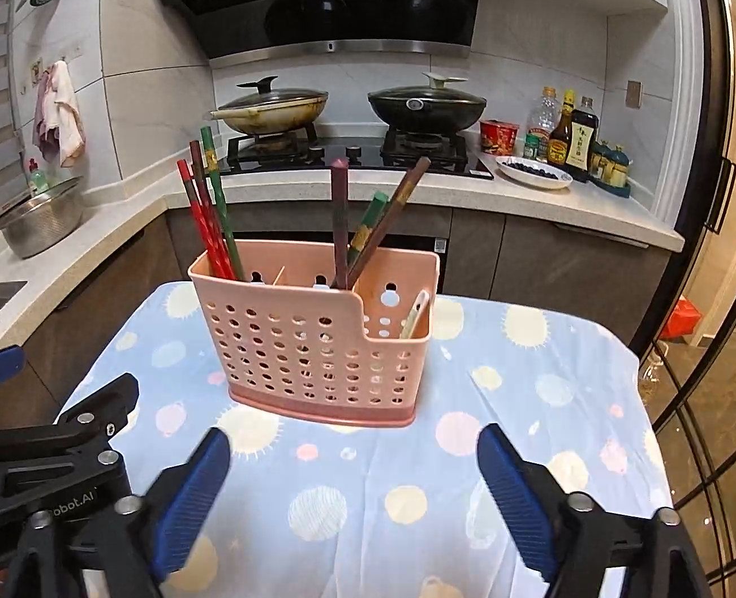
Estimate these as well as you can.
[request] I want to know how far the pink perforated utensil holder at pixel [319, 349] is from the camera. Answer in millimetres. Number only.
[reply] 258
[request] depth of the pale utensil at pixel [418, 313]
Answer in millimetres. Number only.
[reply] 284
[request] Report the depth value at pixel [313, 557]. Answer in millimetres. Number only.
[reply] 203
